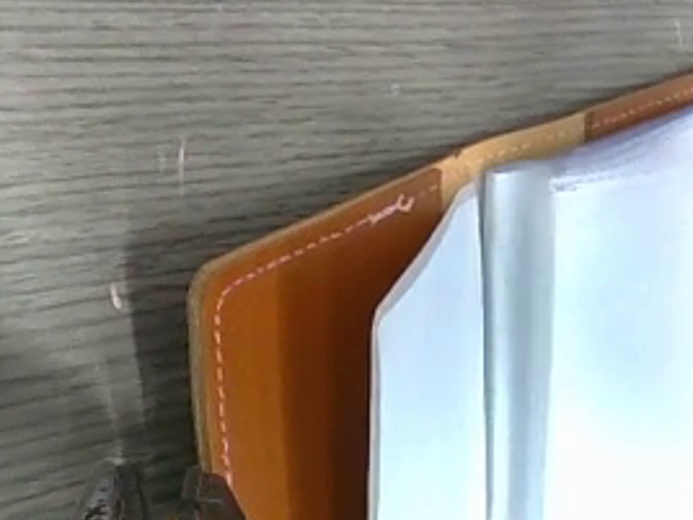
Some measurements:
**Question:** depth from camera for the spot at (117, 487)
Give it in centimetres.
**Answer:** Approx. 12.8 cm

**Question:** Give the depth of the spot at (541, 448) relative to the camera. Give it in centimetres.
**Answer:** Approx. 19.9 cm

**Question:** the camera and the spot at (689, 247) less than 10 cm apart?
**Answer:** No

